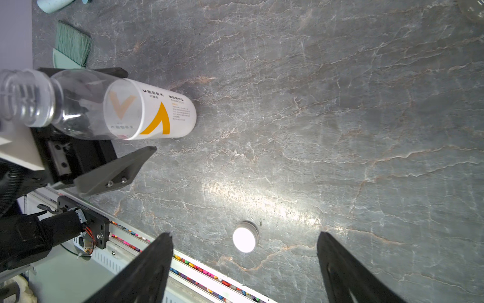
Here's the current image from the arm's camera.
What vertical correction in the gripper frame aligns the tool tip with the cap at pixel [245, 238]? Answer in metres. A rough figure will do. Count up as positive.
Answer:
-0.14
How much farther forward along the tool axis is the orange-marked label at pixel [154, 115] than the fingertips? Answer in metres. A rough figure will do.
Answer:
0.13
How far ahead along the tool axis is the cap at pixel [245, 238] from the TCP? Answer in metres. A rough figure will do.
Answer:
0.11
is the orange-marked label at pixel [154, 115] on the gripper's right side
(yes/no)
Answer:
no
